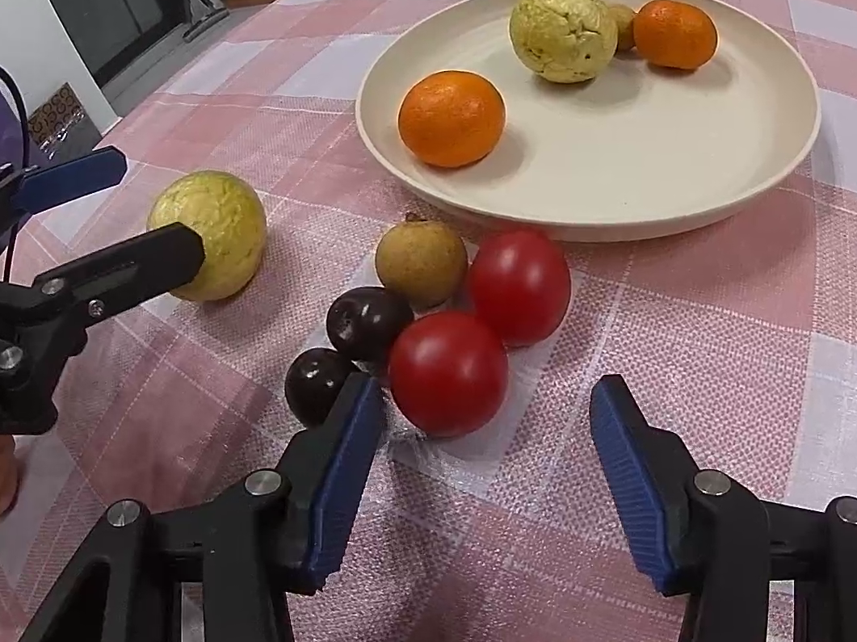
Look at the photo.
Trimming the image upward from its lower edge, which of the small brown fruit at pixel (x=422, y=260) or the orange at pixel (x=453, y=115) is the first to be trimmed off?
The small brown fruit.
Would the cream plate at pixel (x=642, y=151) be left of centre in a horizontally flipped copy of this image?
Yes.
